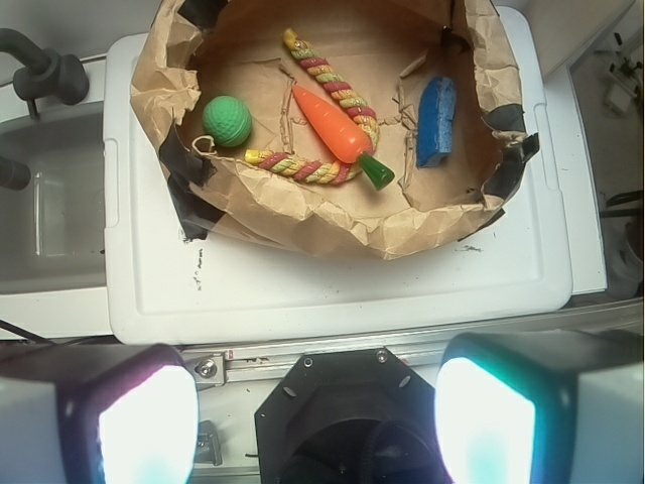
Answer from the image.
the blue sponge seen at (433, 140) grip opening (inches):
1
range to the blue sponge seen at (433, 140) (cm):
27
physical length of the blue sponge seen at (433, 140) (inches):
3
